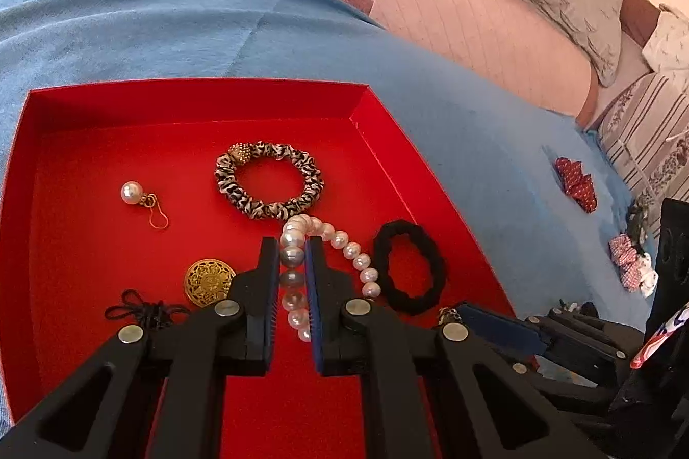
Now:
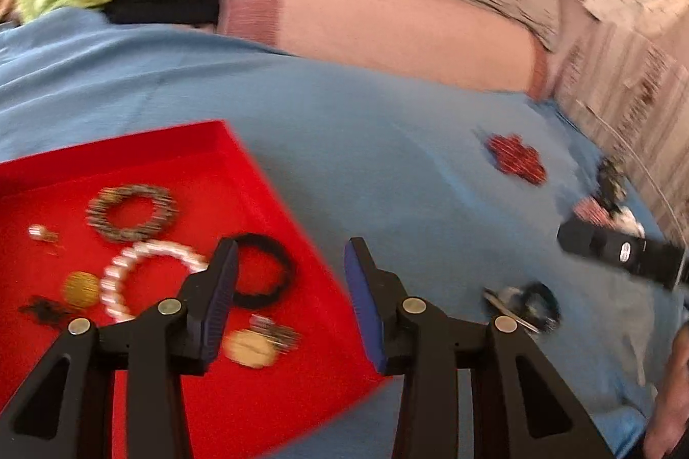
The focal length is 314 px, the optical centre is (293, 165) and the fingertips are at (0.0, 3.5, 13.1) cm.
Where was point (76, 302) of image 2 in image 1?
[203, 301]
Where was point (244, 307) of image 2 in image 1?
[404, 311]
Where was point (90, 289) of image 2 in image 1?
[223, 284]
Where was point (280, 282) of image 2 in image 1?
[432, 285]
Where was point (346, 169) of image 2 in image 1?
[459, 166]
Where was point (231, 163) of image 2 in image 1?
[369, 136]
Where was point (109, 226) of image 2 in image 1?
[243, 195]
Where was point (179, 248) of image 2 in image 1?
[338, 235]
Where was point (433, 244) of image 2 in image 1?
[526, 254]
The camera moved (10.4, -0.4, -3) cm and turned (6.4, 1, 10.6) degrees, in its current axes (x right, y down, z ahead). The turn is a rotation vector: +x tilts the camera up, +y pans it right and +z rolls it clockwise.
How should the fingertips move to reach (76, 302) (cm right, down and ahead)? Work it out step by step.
Match in image 1: (203, 301)
Lens distortion: too large to triangulate
Estimated depth ≈ 14.4 cm
Right of the camera ≈ -13.2 cm
Down from the camera ≈ 8.4 cm
From the fingertips = (right, down, depth) - fingertips = (-13.2, 8.4, 14.4) - (0.0, 3.5, 13.1) = (-13.2, 4.9, 1.3) cm
Between the fingers? no
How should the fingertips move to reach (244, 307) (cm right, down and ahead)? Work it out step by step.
Match in image 1: (404, 311)
Lens distortion: too large to triangulate
Estimated depth ≈ 17.2 cm
Right of the camera ≈ -2.9 cm
Down from the camera ≈ 8.5 cm
From the fingertips = (right, down, depth) - fingertips = (-2.9, 8.5, 17.2) - (0.0, 3.5, 13.1) = (-2.9, 5.0, 4.1) cm
Between the fingers? no
